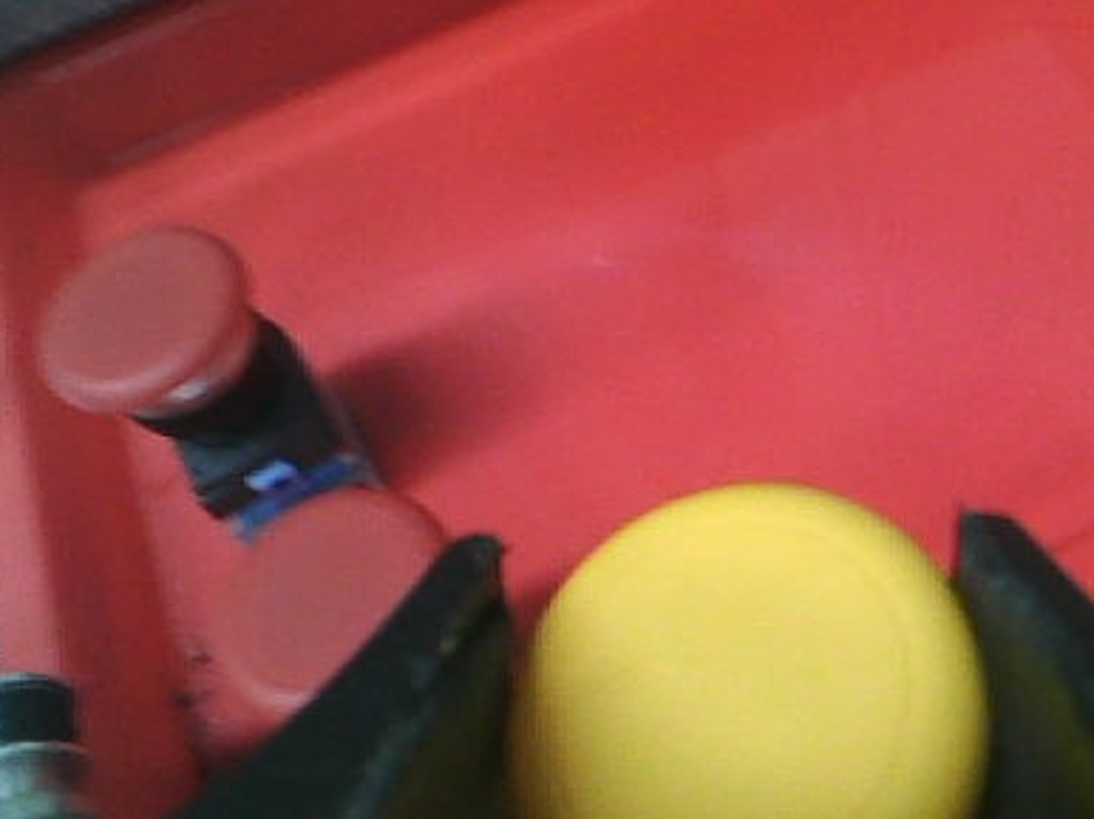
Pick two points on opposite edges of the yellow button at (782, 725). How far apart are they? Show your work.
True size ~ 3.3 cm
Edge pixels: (514, 725), (984, 725)
Apparent size = 984 - 514 = 470 px
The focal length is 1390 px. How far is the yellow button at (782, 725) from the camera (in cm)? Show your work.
Distance = focal length * true size / apparent size = 1390 * 3.3 / 470 = 9.8 cm
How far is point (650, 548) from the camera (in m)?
0.107
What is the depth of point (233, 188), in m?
0.373
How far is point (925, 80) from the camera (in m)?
0.357
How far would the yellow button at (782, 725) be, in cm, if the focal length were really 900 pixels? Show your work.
Distance = focal length * true size / apparent size = 900 * 3.3 / 470 = 6.3 cm
